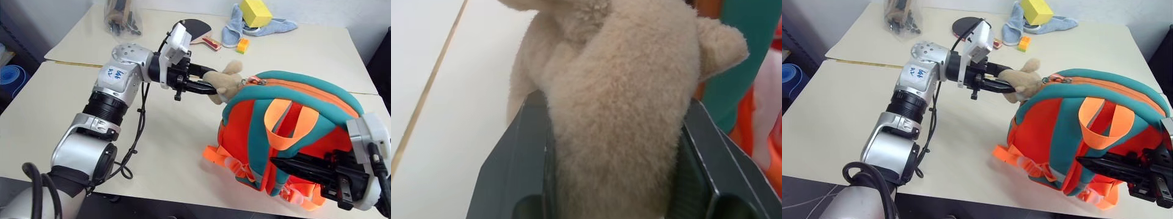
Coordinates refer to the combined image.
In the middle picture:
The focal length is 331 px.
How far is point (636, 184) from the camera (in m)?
0.07
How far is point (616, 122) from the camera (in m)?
0.07
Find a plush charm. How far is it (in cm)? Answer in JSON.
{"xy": [614, 111], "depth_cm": 6.7}
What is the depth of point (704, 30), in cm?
8.9
